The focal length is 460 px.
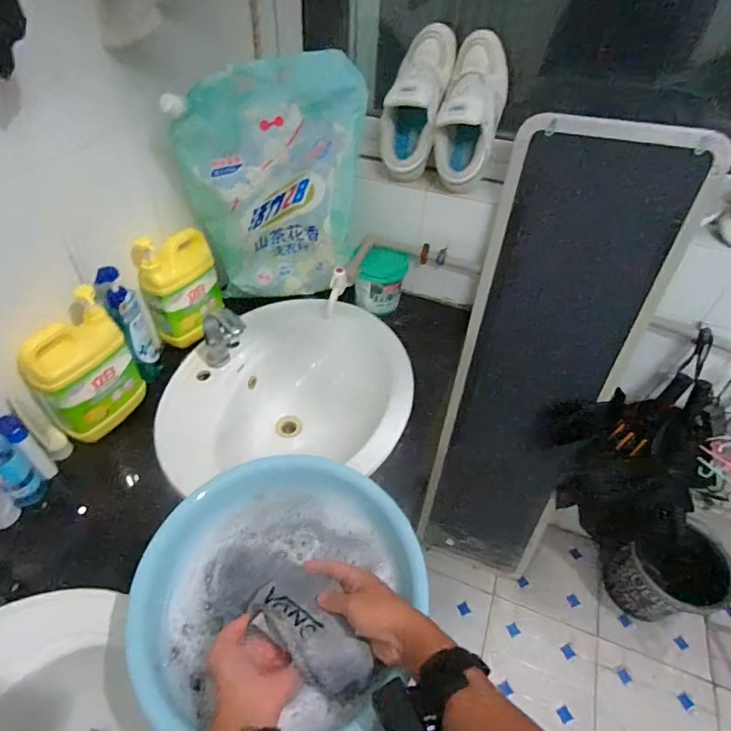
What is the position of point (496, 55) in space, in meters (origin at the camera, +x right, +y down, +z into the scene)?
(0.234, -0.552, 0.816)

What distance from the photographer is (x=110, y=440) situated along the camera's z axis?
0.819 metres

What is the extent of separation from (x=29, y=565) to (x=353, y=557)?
1.702ft

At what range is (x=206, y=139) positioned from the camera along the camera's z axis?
78.9 centimetres

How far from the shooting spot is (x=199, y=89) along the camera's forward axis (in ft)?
2.408

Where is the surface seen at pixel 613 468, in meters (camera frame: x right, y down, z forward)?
(0.592, 0.246, 1.101)

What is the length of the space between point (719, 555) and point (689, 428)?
0.442 m

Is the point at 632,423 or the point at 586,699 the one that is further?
the point at 586,699

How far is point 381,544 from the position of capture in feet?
2.022

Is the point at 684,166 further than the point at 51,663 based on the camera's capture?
Yes

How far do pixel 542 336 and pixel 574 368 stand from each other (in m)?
0.100

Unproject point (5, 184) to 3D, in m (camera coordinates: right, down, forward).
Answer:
(-0.480, -0.241, 0.601)

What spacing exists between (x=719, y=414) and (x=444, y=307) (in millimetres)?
617

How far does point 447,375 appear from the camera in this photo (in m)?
1.154

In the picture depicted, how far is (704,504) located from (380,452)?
0.971 m

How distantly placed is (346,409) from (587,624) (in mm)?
991

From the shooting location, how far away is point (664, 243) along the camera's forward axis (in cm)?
82.8

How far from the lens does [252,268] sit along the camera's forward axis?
102.3cm

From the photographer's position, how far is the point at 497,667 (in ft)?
4.130

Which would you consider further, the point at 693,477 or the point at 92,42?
the point at 693,477

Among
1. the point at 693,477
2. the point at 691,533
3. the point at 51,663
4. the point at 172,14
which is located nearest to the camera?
the point at 51,663

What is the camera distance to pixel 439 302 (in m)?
1.102

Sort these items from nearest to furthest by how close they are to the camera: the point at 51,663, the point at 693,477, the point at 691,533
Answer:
1. the point at 51,663
2. the point at 693,477
3. the point at 691,533
